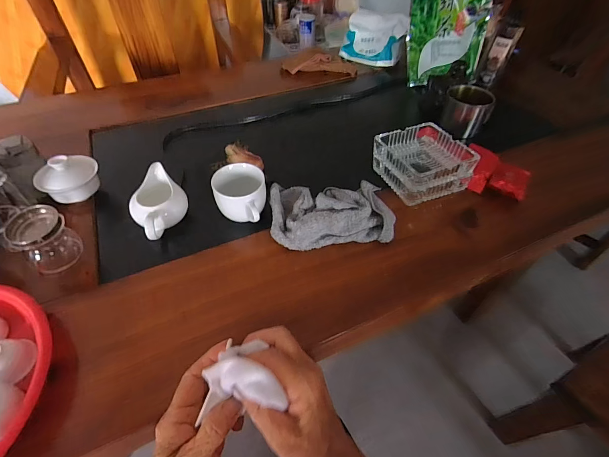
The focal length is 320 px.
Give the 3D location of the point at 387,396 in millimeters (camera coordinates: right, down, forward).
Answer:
(286, 577, 1094)

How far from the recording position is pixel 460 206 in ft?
1.71

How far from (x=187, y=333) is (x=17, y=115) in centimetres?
77.4

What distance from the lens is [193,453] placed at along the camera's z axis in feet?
0.79

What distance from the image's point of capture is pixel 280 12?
1416 mm

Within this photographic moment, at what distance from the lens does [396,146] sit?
542 mm

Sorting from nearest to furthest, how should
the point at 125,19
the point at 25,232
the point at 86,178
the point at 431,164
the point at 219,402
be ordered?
the point at 219,402 → the point at 25,232 → the point at 86,178 → the point at 431,164 → the point at 125,19

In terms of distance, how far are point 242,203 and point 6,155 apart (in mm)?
357

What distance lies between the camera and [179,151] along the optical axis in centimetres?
60.9

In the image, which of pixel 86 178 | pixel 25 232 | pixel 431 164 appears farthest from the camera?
pixel 431 164

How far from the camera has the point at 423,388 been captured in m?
1.01

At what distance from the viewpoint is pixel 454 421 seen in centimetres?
96.1

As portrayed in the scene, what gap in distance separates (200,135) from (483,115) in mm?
566

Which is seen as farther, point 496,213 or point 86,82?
point 86,82

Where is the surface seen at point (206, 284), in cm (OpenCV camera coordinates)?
(-13.1, 7.4, 42.3)

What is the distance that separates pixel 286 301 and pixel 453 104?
0.51 m

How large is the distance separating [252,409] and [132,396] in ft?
0.56

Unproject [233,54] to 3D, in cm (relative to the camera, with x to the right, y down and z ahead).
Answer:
(-31.3, -77.1, 141.1)

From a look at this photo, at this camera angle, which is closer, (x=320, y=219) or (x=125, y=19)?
(x=320, y=219)

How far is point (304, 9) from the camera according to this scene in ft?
4.63

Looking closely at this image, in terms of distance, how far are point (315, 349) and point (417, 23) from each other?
75.2 centimetres

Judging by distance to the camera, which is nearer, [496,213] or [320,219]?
[320,219]

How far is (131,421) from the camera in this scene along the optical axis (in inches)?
12.68
